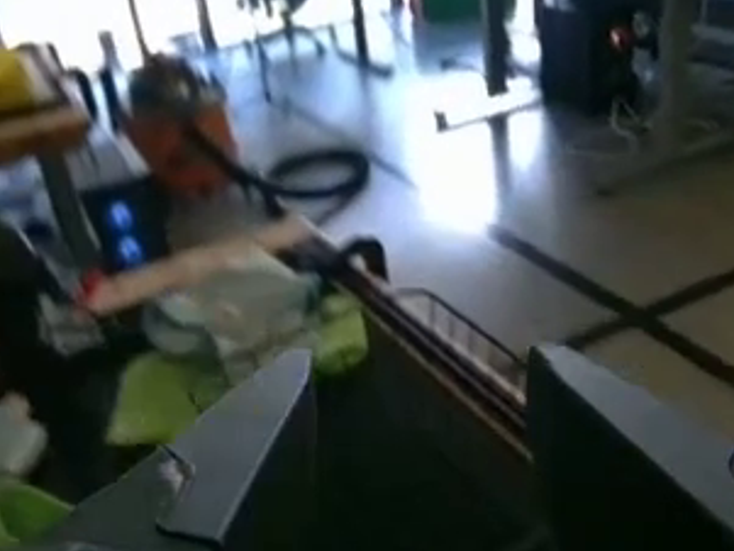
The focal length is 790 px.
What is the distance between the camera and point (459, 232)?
10.112 ft

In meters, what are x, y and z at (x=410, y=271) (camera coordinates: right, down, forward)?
(0.160, -0.015, 2.895)

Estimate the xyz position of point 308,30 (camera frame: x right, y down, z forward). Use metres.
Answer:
(-0.371, -1.557, 4.996)

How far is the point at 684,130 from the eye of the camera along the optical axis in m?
3.310

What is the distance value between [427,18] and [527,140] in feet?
5.638

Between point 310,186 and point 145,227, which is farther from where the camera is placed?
point 310,186

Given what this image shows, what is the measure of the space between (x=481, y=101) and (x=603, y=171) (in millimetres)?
1125

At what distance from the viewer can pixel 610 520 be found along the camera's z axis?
80mm

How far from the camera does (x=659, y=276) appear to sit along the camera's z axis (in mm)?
2607

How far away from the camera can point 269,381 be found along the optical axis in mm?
93

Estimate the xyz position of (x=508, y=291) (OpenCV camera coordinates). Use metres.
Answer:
(0.477, 0.052, 2.678)

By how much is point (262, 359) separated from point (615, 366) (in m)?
1.675

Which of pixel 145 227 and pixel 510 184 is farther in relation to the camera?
pixel 510 184

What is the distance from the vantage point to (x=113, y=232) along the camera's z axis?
2.555 m

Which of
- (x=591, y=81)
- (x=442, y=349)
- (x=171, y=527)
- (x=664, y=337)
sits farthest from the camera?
(x=591, y=81)

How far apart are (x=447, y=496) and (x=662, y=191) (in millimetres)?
2784

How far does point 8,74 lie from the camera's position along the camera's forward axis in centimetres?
187.4

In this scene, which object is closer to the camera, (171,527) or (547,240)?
(171,527)

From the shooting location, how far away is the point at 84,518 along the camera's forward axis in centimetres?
6.4

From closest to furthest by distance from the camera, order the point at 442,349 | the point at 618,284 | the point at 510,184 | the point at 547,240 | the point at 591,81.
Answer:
the point at 442,349, the point at 618,284, the point at 547,240, the point at 510,184, the point at 591,81

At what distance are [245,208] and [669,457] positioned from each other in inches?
140.98

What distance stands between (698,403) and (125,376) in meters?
1.673

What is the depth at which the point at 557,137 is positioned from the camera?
12.439 ft
